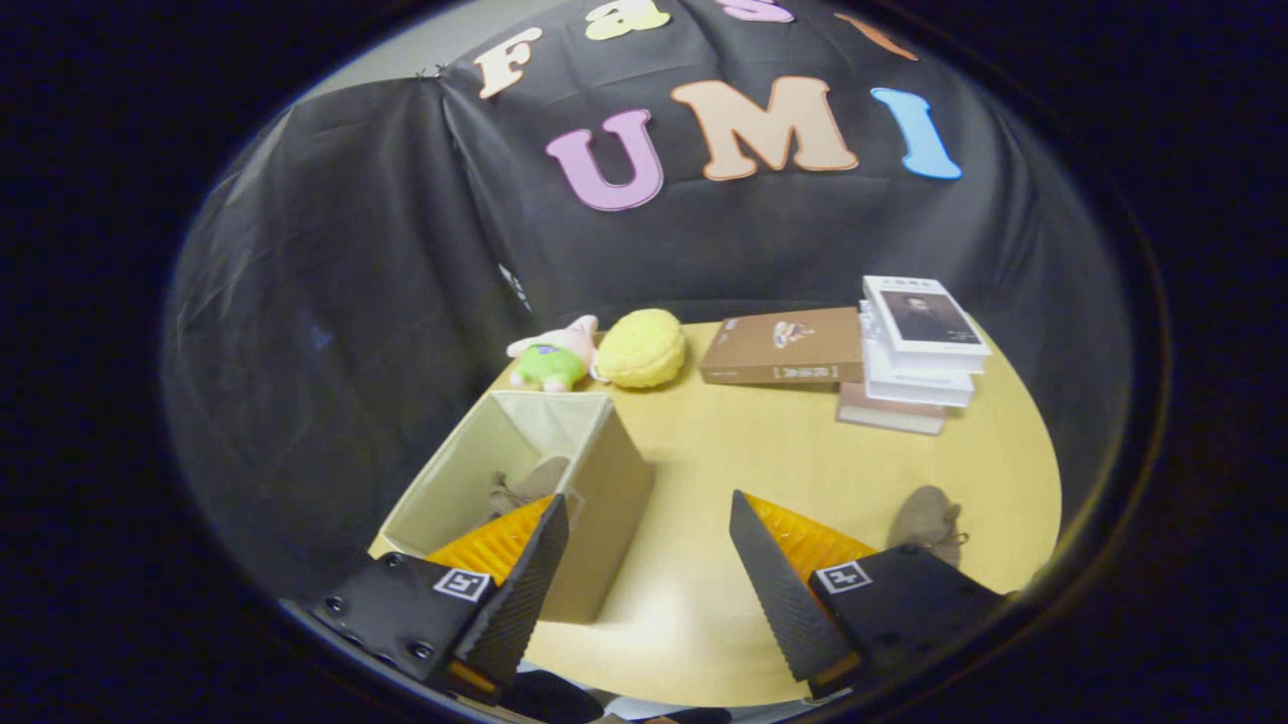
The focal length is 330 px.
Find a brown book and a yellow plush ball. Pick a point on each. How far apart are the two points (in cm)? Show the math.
Brown book: at (785, 348), depth ≈ 49.5 cm
Yellow plush ball: at (641, 348), depth ≈ 54.7 cm
Gap across the image ≈ 23.0 cm
Depth gap = 54.7 − 49.5 = 5.2 cm
Total distance = √(gap across the image² + depth gap²) = √(23.0² + 5.2²) = 23.6 cm
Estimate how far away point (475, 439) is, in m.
0.39
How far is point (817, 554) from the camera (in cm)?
8.2
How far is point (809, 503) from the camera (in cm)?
32.9
